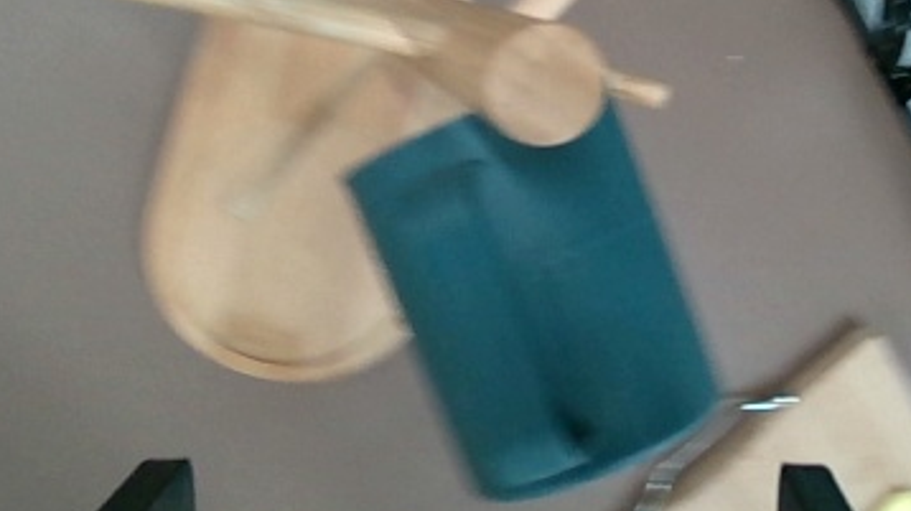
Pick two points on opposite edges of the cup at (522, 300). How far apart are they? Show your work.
Physical span ≈ 6.8 cm
Edges: (416, 343), (665, 243)
Span in the image = sqrt((665 - 416)^2 + (343 - 243)^2) = 268 px
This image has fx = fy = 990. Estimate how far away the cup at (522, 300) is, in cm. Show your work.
Depth = focal length * physical span / span in the image = 990 * 6.8 / 268 = 25.1 cm
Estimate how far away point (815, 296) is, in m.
0.574
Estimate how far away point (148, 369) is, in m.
0.464
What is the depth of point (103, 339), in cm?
45.4
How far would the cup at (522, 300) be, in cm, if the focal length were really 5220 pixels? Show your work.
Depth = focal length * physical span / span in the image = 5220 * 6.8 / 268 = 132.4 cm
